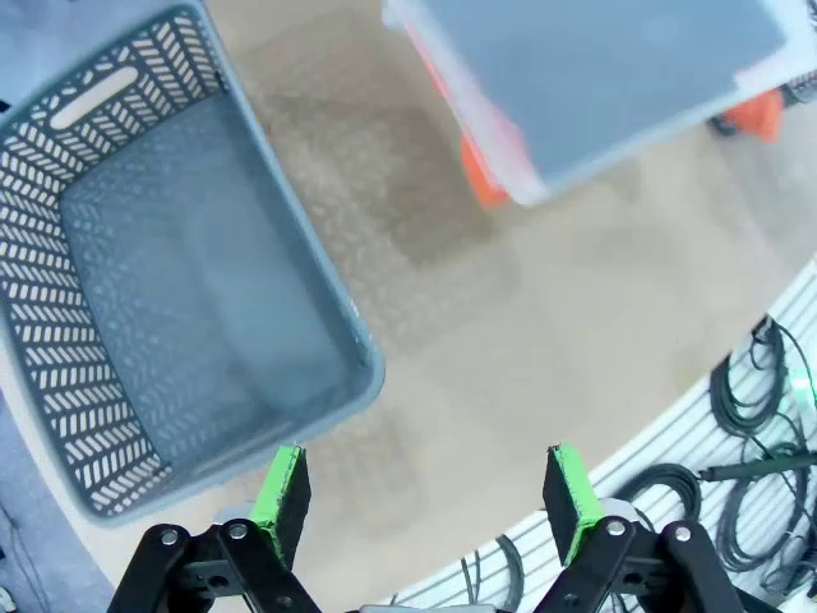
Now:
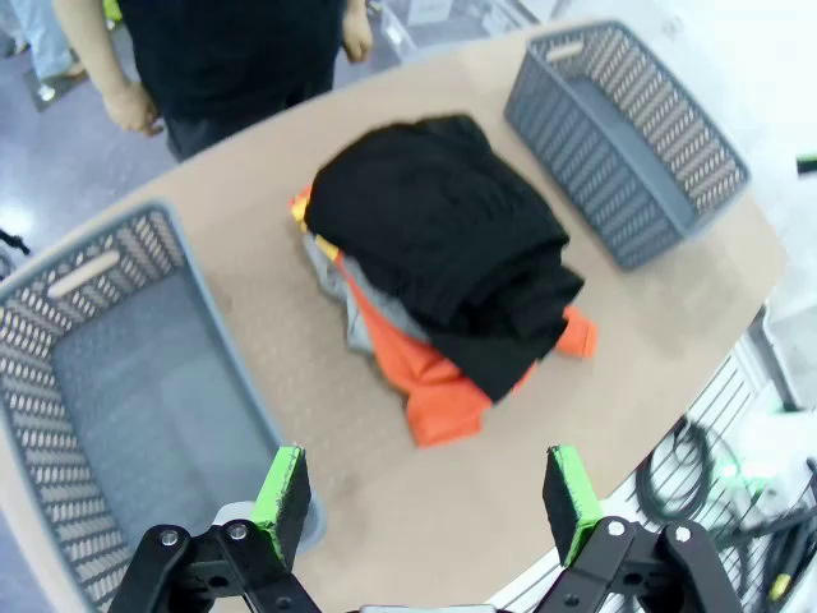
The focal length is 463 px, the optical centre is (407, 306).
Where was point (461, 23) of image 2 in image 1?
out of view
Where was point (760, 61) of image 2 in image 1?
out of view
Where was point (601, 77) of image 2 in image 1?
out of view
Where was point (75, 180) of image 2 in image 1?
hidden
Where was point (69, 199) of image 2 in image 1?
hidden
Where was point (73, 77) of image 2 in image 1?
hidden
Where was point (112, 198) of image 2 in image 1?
hidden
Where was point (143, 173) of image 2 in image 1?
hidden
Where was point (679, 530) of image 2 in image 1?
on the gripper
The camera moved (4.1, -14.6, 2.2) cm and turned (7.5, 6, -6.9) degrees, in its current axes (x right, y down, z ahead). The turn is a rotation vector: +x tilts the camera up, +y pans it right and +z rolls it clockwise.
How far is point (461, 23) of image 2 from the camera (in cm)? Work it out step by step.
In image 1: out of view, so can't triangulate
Estimated depth ≈ 171.5 cm
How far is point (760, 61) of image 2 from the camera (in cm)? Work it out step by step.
In image 1: out of view, so can't triangulate
Estimated depth ≈ 103.5 cm
